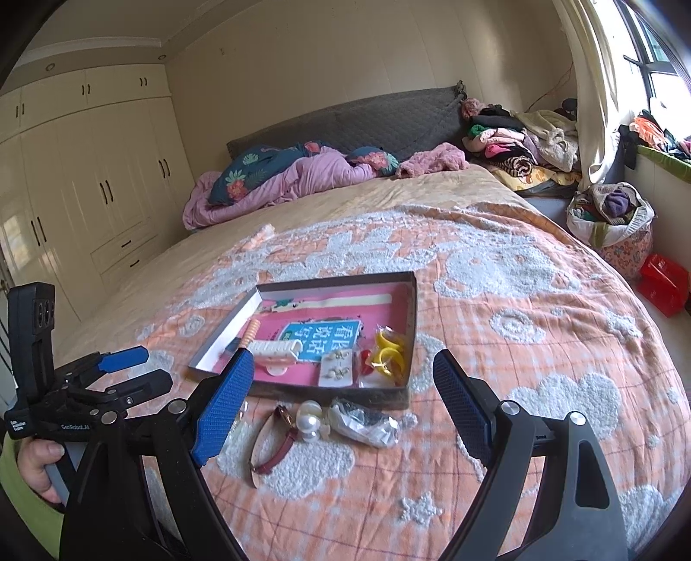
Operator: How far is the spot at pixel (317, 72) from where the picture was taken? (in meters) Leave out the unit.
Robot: 1.799
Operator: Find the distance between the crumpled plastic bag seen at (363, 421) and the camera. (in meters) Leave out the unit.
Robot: 0.229
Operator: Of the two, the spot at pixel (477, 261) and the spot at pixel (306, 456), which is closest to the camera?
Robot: spot at pixel (306, 456)
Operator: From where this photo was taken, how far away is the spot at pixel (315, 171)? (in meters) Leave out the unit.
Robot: 1.488
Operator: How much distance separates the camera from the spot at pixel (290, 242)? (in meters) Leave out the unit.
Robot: 0.811
